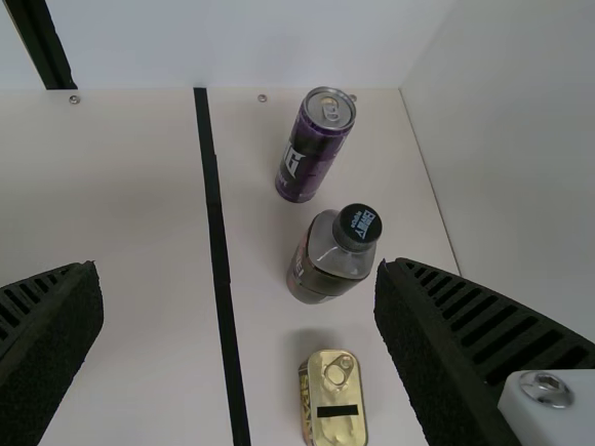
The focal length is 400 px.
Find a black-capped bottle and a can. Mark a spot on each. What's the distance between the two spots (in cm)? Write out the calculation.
Black-capped bottle: at (333, 255), depth ≈ 36.5 cm
Can: at (324, 120), depth ≈ 39.8 cm
Gap in the image plane ≈ 13.3 cm
Depth gap = 39.8 − 36.5 = 3.3 cm
Distance = √(gap in the image plane² + depth gap²) = √(13.3² + 3.3²) = 13.7 cm
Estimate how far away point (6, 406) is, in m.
0.069
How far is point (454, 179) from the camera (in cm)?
53.1
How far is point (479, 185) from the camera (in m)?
0.488
